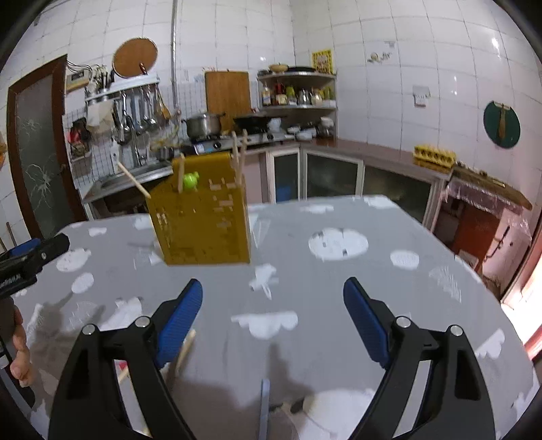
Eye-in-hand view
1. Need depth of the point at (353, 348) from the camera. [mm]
187 mm.
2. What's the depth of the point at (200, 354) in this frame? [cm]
18.9 cm.
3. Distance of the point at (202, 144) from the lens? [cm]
114.4 cm.
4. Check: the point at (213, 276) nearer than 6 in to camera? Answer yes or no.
No.
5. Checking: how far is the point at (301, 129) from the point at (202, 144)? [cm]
120.1 cm.
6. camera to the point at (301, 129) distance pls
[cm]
197.4 cm.
